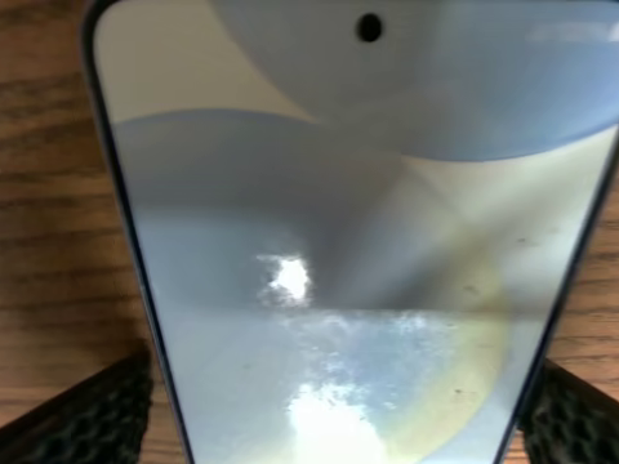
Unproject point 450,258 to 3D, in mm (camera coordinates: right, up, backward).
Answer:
(24, -5, -72)

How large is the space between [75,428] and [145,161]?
44 millimetres

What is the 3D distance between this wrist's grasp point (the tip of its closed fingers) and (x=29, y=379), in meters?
0.067

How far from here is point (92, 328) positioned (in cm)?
9.0

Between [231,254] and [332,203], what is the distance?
20 millimetres

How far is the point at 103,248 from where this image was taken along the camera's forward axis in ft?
0.262

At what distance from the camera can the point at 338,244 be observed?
0.071 meters

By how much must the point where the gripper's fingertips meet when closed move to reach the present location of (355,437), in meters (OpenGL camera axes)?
(0.009, -0.013, 0.000)

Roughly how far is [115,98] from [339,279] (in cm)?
4.6

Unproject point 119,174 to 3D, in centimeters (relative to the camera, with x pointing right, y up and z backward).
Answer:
(-3.1, 0.9, -6.9)

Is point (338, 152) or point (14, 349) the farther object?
point (14, 349)

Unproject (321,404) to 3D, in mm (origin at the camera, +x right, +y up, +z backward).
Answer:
(3, -37, -90)

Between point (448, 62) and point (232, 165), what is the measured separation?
0.114 feet

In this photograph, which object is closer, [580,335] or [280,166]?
[280,166]

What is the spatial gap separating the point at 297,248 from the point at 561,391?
0.188 feet

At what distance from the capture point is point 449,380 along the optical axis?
0.086 metres

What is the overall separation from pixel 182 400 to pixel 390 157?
7.0 cm

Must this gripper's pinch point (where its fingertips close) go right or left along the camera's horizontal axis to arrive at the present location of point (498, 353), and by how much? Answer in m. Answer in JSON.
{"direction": "right", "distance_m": 0.036}

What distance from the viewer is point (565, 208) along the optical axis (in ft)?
0.221

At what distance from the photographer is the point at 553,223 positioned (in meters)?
0.069

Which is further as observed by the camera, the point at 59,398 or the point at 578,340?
the point at 578,340

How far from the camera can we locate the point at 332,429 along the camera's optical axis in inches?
3.72

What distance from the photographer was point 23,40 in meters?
0.062

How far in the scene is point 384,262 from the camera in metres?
0.073
